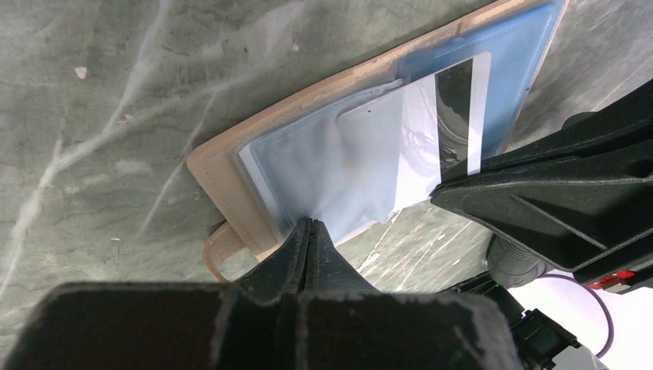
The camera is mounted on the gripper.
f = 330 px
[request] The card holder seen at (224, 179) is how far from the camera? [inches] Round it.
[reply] About 4 inches from the camera.
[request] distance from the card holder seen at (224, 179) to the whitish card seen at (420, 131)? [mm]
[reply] Around 80 millimeters.
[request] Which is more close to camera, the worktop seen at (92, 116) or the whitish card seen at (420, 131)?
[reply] The worktop is in front.
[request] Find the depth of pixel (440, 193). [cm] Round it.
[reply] 17 centimeters from the camera.
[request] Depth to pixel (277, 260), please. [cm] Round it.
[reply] Pixel (277, 260) sits about 10 centimeters away.
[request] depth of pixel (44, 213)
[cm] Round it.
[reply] Close to 9 centimeters.
